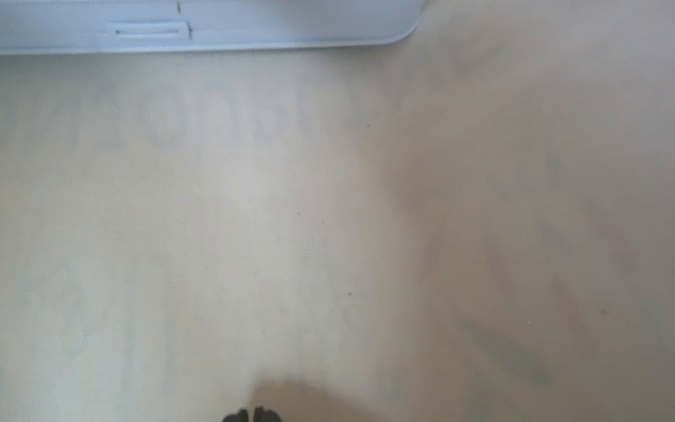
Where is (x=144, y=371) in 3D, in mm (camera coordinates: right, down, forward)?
(-55, 43, 104)

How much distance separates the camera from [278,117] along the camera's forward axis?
0.14 meters

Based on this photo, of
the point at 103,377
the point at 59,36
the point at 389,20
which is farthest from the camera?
the point at 389,20

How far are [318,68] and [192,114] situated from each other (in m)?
0.05

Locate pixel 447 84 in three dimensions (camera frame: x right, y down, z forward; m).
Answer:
(0.041, -0.047, 0.171)

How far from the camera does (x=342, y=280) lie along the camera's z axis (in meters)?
0.13

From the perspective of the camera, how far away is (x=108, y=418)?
0.320ft

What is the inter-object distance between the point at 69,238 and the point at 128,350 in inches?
1.56

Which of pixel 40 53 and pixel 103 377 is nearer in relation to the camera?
pixel 103 377

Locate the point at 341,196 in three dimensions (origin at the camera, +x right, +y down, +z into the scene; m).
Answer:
(0.000, -0.005, 0.142)

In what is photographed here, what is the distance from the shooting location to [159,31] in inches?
5.13

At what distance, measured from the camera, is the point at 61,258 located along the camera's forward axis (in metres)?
0.11

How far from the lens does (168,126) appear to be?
0.437 feet

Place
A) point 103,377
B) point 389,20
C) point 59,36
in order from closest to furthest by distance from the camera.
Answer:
point 103,377 → point 59,36 → point 389,20

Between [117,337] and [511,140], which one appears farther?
[511,140]

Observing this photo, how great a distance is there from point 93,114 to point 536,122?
17.0 centimetres

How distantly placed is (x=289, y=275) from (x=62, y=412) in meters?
0.07

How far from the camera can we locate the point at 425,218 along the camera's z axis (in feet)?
0.49

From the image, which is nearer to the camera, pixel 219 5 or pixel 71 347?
pixel 71 347

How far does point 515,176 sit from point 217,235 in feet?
0.37

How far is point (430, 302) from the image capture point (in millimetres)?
140

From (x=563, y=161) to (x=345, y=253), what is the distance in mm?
95

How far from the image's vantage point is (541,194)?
16.8 centimetres
